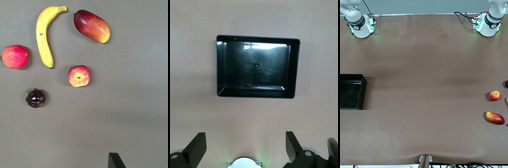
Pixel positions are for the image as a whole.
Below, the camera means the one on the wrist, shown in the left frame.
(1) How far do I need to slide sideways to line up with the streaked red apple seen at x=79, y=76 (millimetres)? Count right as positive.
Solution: 52
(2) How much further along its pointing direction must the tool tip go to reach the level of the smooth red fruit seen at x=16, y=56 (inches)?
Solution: 15.4
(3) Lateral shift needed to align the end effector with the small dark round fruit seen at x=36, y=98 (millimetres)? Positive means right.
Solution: -80
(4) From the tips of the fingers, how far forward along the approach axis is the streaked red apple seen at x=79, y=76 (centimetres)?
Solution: 38.9
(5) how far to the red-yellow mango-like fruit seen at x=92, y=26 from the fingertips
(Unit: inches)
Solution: 17.4
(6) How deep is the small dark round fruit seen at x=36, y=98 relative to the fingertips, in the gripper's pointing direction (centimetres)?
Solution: 41.9
